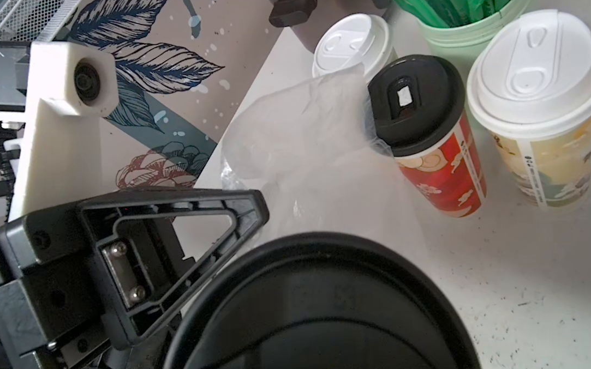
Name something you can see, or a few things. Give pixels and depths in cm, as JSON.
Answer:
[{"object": "black lid", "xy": [330, 367], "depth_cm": 8.0}]

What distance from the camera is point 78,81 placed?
18.5 centimetres

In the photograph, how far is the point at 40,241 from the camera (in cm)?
16.0

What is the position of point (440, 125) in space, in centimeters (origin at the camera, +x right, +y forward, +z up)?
(11.1, 27.1, 4.2)

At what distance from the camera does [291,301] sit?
8.7 cm

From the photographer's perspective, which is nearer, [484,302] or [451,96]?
[451,96]

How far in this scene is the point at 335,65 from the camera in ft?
1.185

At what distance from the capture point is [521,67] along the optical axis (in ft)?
0.778

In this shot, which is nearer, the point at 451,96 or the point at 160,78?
the point at 451,96

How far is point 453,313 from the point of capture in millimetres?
94

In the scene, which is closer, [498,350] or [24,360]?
[24,360]

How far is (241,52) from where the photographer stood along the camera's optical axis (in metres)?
0.845

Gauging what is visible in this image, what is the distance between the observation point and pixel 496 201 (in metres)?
0.387

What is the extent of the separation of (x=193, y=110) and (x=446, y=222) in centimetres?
58.4

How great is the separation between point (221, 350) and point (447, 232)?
37.3 centimetres

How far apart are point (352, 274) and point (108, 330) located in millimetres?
138

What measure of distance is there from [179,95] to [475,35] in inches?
24.00

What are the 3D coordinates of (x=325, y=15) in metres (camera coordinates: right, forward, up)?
(0.048, 0.556, 0.240)
